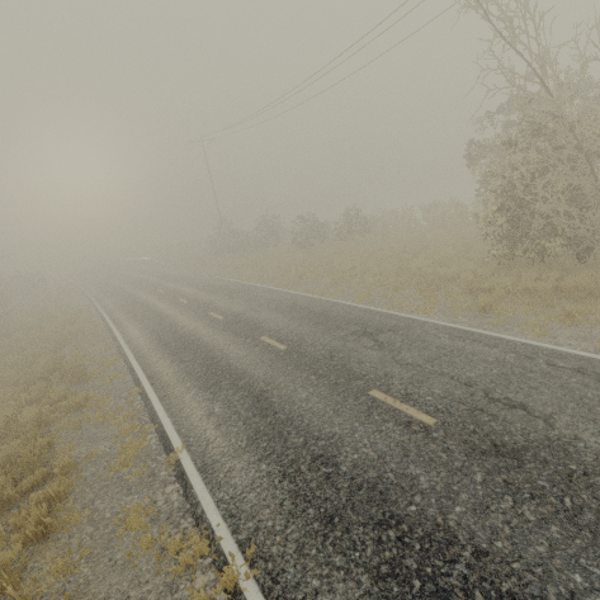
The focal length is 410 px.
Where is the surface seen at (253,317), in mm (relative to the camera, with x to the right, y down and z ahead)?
(-1795, 630, 16288)

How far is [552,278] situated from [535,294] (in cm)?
103

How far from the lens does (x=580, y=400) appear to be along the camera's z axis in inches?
261

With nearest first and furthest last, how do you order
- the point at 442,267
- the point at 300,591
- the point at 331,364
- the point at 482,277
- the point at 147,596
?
the point at 300,591, the point at 147,596, the point at 331,364, the point at 482,277, the point at 442,267

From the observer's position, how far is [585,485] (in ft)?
16.8

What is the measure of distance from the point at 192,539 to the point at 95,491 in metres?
3.21

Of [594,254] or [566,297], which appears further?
[594,254]

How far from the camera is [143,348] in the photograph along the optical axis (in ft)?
54.0

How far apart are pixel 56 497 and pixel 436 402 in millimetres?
7441

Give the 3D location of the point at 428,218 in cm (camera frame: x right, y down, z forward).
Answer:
(903, -574, 2749)

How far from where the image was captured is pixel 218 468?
7.80m

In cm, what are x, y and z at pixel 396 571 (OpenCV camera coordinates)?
(112, 307, 491)

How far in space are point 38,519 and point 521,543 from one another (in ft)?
25.3

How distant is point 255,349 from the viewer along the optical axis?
12.8 metres

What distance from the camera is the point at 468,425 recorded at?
22.2ft

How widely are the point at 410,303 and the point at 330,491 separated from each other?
28.7 feet

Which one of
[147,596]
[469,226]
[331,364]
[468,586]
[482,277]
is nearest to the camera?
[468,586]

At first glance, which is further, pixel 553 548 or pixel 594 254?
pixel 594 254

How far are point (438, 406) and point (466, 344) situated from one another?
2702 millimetres

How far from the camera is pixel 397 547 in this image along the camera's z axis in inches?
204

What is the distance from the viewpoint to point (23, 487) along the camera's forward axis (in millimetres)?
9056

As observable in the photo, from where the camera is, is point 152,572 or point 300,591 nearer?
point 300,591
